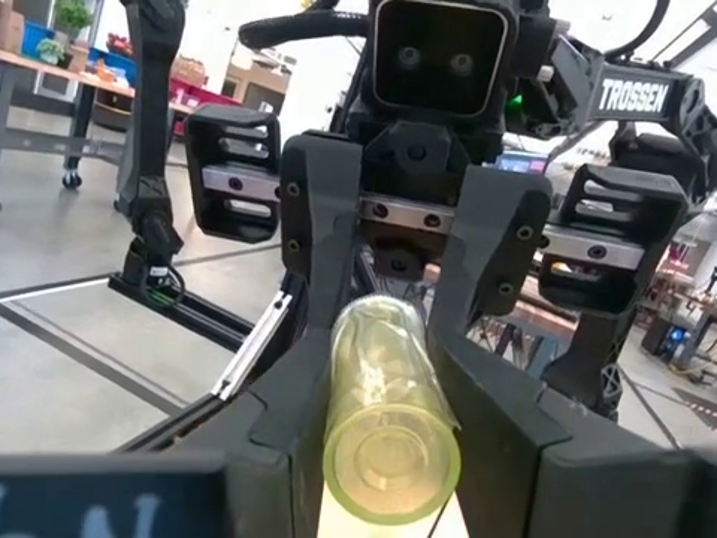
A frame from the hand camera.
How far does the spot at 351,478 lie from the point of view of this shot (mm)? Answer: The depth is 80 millimetres.
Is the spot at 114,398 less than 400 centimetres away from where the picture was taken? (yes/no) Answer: Yes
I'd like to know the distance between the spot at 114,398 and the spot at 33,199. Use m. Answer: Approximately 2.415 metres.
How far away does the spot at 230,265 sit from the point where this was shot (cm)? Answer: The camera is 366.1 centimetres from the spot at 230,265.
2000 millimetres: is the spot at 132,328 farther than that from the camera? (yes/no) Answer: Yes
